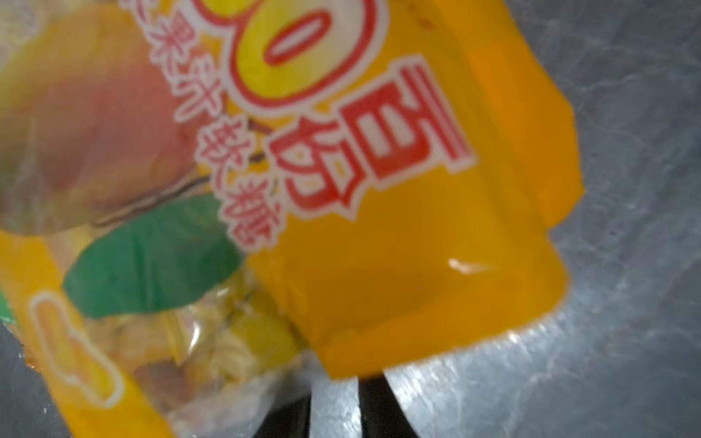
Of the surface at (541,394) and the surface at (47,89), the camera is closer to the surface at (47,89).
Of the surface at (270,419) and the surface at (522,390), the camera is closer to the surface at (270,419).
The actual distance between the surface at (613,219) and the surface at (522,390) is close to 3 in.
